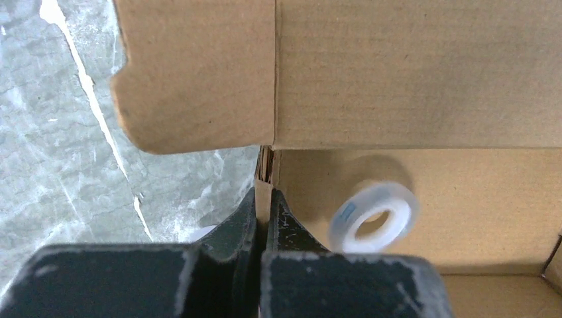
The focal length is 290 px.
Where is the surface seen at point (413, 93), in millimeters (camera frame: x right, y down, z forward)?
(40, -20, 86)

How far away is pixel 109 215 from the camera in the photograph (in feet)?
0.536

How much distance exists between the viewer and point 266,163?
108 millimetres

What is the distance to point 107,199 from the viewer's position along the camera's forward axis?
0.526 ft

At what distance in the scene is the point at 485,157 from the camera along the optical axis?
0.500 ft

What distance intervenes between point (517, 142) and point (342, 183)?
7.8 cm

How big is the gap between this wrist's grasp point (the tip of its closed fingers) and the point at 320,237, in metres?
0.043

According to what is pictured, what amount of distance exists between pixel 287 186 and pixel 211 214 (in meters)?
0.048

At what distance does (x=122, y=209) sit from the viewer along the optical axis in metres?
0.162

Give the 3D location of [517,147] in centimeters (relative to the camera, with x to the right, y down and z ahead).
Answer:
(7.9, -0.4, 9.4)

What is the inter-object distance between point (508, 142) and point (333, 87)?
2.44 inches

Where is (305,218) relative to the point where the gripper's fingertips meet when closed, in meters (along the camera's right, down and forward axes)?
(0.020, 0.015, 0.012)

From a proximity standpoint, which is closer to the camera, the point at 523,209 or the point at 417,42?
the point at 417,42

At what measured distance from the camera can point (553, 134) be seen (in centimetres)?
9.2

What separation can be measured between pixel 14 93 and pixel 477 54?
0.202 meters

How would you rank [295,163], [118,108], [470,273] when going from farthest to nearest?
[470,273] > [295,163] > [118,108]

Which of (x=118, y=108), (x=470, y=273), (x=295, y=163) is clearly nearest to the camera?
(x=118, y=108)

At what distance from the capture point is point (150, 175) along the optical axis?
157mm

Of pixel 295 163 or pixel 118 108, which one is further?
pixel 295 163

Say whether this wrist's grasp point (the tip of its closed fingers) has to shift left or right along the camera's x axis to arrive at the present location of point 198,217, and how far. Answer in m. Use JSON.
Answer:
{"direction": "left", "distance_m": 0.041}

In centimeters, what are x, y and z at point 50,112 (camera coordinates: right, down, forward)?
(-11.9, -2.5, 14.6)

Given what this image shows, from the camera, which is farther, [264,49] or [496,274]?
[496,274]

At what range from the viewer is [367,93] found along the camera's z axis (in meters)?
0.086

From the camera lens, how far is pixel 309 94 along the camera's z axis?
0.278 ft

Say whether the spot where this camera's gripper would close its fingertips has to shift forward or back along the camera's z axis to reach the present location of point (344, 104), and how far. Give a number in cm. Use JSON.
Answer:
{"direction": "back", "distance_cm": 6.3}

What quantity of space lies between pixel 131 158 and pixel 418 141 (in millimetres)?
140

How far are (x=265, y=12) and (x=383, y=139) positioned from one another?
0.052 metres
